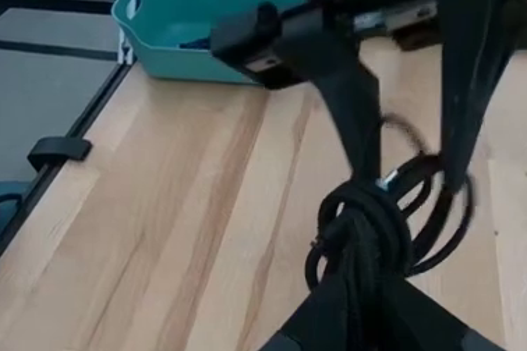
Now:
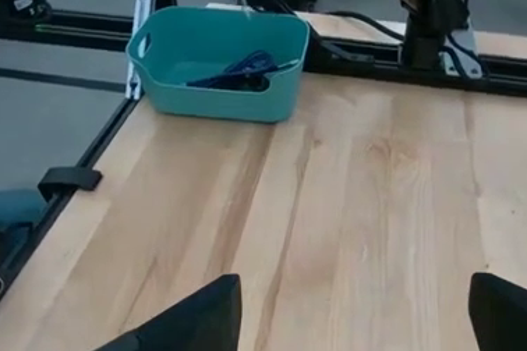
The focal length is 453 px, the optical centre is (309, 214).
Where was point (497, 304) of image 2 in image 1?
on the gripper
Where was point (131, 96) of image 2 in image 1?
[124, 61]
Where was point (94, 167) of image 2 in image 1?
[84, 137]
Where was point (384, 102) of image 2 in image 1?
[389, 59]
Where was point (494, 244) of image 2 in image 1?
[504, 209]
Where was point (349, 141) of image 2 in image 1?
hidden
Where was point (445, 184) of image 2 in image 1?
hidden
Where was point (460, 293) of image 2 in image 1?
[465, 262]
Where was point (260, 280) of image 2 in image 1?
[252, 251]
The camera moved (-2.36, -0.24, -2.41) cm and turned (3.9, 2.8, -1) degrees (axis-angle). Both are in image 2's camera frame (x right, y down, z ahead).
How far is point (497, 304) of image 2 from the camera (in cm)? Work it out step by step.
Match in image 1: it moves with the camera, so can't triangulate
Depth ≈ 9.2 cm
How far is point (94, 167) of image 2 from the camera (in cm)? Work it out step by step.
Match in image 1: (84, 137)
Lens distortion: small
With the camera's turn undone = (84, 137) rotated by (-3.9, -2.8, 1) degrees = (59, 163)
Parallax in x = 59 - 94 = -35 px
Pixels from centre = 59 - 309 = -250 px
Depth = (focal length * move right - pixels from centre * move ahead) / parallax = (453 * (-2.36) - (-250) * (-2.41)) / (-35) = (-1069.08 - 602.5) / (-35) = -1671.58 / (-35) = 47.8 cm
